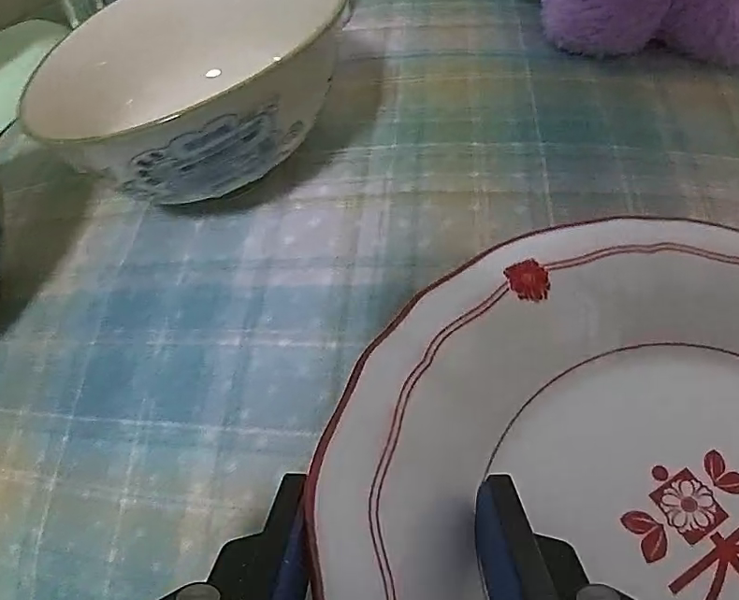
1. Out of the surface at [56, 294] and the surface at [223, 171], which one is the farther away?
The surface at [56, 294]
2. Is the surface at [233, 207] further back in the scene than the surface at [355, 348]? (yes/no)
Yes
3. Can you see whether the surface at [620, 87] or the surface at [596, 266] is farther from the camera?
The surface at [620, 87]
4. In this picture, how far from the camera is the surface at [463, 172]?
21.2 centimeters
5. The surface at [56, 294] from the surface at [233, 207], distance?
8.3 centimeters
